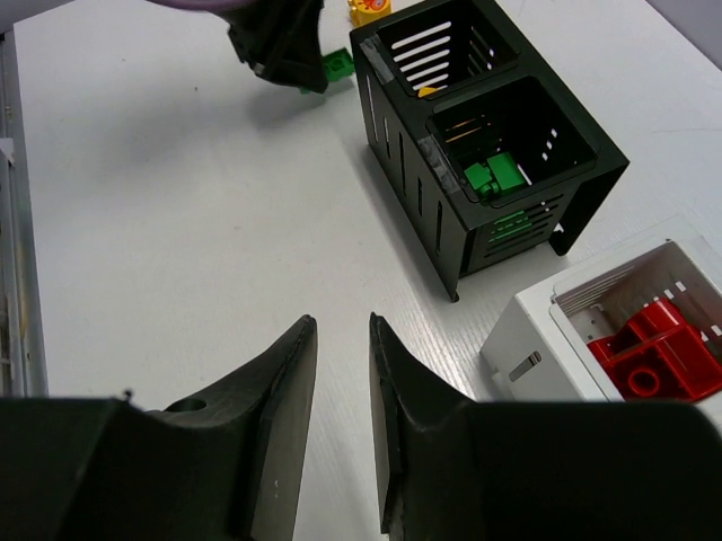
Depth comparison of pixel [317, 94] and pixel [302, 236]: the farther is pixel [317, 94].
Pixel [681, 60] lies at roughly 439 millimetres from the camera.
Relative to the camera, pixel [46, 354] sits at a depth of 400 millimetres.
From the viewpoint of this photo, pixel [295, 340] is 119 millimetres away.
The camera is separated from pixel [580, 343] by 221 millimetres.
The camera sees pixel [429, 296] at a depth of 377 millimetres.
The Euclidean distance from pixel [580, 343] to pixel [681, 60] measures 394 millimetres.
